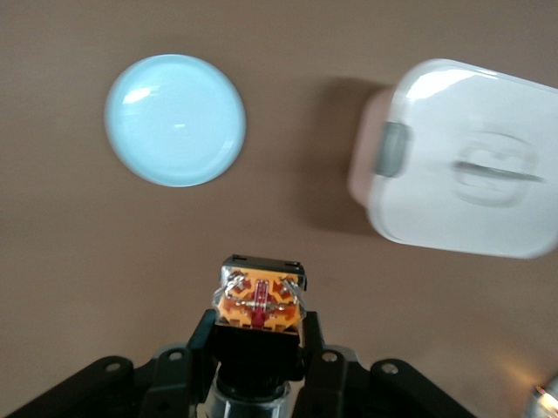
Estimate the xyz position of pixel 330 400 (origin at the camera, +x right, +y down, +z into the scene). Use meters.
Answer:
(0.013, 0.049, 0.088)

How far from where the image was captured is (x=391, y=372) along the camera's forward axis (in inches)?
4.17

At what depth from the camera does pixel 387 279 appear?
2.131 ft

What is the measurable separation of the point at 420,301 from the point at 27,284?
69.7 centimetres

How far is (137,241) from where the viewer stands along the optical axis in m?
0.536

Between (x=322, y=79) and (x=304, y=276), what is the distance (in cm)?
45.3

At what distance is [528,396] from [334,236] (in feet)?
2.280

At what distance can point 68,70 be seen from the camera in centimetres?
45.6

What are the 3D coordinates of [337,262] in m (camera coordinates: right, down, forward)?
(0.102, 0.091, 0.618)

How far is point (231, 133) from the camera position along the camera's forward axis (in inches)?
20.14

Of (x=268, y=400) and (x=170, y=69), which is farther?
(x=170, y=69)

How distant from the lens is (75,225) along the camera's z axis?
511 mm

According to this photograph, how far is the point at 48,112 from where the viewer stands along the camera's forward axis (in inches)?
18.29

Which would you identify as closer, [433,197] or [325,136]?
[433,197]

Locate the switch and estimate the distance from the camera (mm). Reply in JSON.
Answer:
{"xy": [261, 294], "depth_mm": 135}

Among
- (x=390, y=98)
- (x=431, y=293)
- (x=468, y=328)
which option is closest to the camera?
(x=390, y=98)

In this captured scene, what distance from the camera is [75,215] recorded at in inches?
19.95

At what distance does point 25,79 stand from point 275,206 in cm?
39.2
